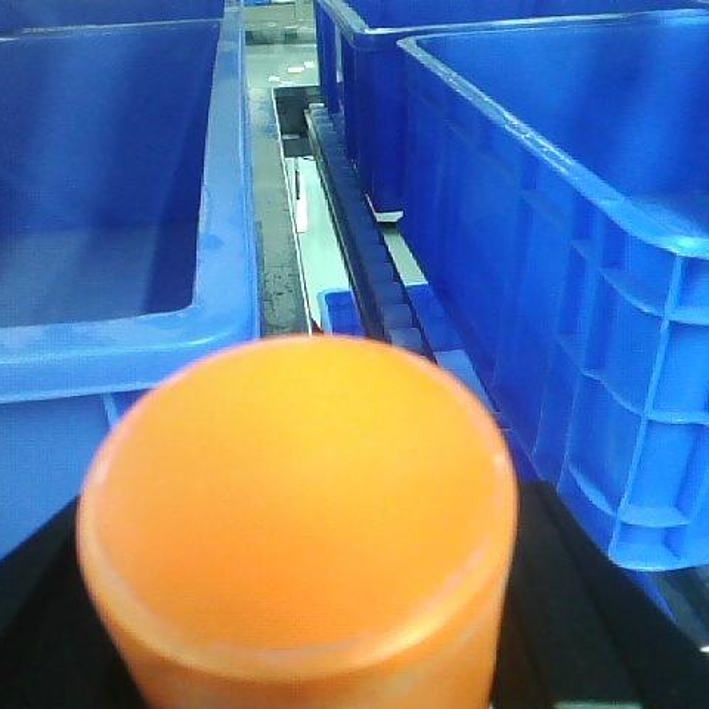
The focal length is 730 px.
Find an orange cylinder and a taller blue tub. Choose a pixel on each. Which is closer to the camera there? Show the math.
Orange cylinder: at (297, 488), depth ≈ 7.7 cm
Taller blue tub: at (650, 296), depth ≈ 25.1 cm
Depths: 7.7 < 25.1
Closer: orange cylinder
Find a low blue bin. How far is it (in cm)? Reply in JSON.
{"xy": [45, 346], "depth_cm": 18.5}
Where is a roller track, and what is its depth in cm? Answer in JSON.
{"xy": [362, 266], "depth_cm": 61.0}
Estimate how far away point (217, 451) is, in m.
0.082
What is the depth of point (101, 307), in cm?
53.5
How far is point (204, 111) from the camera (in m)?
0.598
